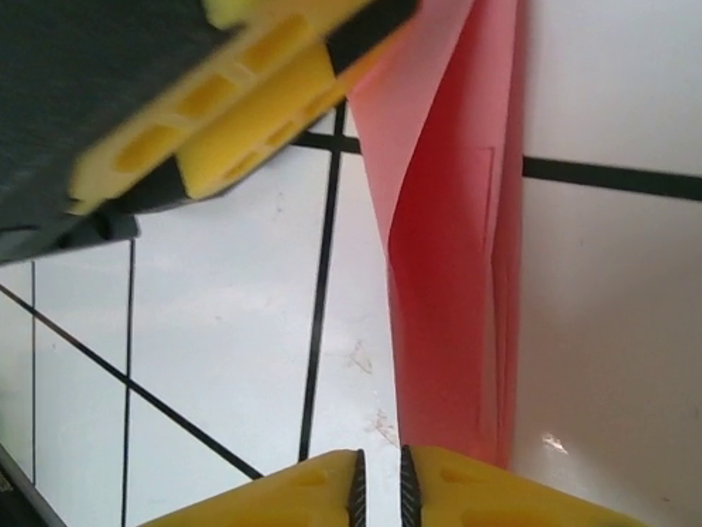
Camera-wise, the point at (x=362, y=69) or the point at (x=575, y=28), which is closer?
[1] the point at (x=362, y=69)
[2] the point at (x=575, y=28)
Answer: 2
Estimate the real-world distance between the point at (x=591, y=425) and the point at (x=375, y=141).
[1] 4.0cm
[2] 2.1cm
[3] 7.4cm
[4] 13.9cm
Answer: 3
State how much farther from the camera the point at (x=318, y=240) is than the point at (x=591, y=425).
[1] 2.0cm
[2] 9.6cm
[3] 21.0cm
[4] 4.4cm
Answer: 4
How far does the camera sit from the point at (x=375, y=141)?
[1] 12.7cm
[2] 44.8cm
[3] 23.8cm
Answer: 1
Report the depth value at the point at (x=479, y=190).
[1] 11.0cm
[2] 23.9cm
Answer: 1
Give me the range from the camera to the point at (x=245, y=126).
[1] 11.4cm
[2] 16.9cm
Answer: 1
Please estimate how far the point at (x=245, y=126) lies from the point at (x=575, y=28).
[1] 6.5cm
[2] 3.7cm
Answer: 1
How far is the point at (x=362, y=69) located from the point at (x=318, y=240)?
[1] 4.4cm
[2] 2.5cm
Answer: 1
